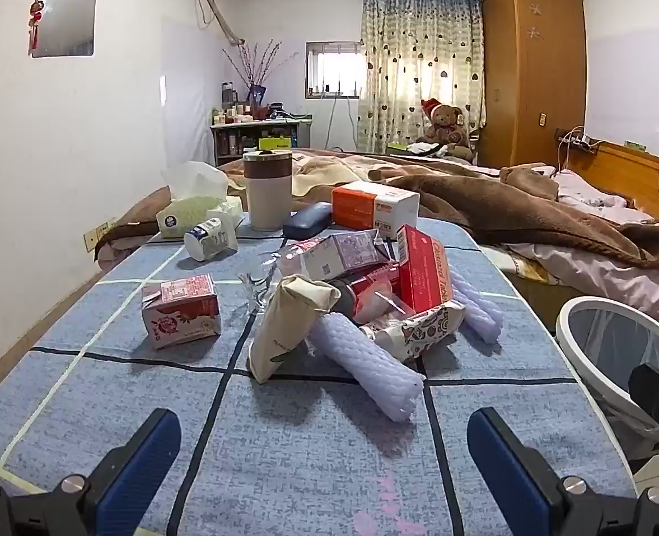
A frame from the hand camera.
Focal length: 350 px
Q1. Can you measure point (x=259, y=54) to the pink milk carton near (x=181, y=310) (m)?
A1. Close to 2.989 meters.

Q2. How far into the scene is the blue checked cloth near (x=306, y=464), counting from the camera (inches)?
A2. About 7.5 inches.

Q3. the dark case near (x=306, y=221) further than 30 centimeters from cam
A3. Yes.

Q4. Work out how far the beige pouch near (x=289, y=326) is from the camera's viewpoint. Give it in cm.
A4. About 24.3 centimeters from the camera.

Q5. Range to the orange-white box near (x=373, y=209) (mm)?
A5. Approximately 561 millimeters.

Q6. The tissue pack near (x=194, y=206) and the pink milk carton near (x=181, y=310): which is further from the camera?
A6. The tissue pack is deeper.

